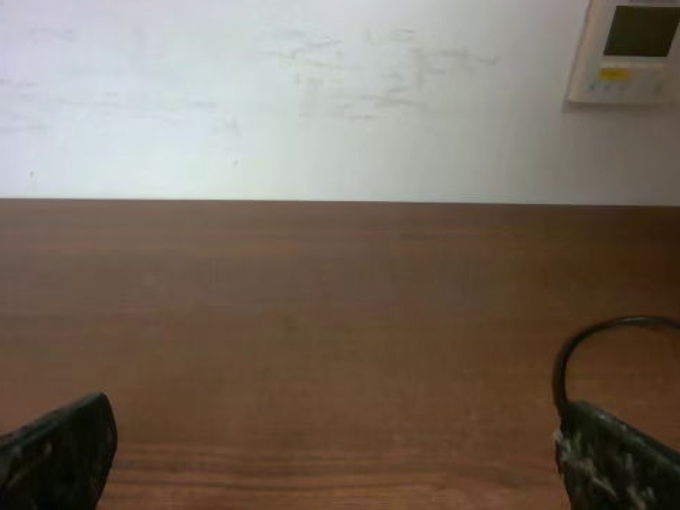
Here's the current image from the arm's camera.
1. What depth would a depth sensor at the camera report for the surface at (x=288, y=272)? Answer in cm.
roughly 46.2 cm
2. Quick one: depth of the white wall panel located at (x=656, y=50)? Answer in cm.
roughly 53.7 cm
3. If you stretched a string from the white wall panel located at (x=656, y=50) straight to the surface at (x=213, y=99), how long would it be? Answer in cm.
roughly 53.0 cm
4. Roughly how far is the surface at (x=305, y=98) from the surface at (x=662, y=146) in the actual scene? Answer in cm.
roughly 47.7 cm
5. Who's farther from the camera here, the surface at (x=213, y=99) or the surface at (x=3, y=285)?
the surface at (x=213, y=99)
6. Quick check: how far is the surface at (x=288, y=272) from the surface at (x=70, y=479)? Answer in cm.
roughly 38.3 cm
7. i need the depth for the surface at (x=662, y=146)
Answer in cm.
roughly 60.7 cm
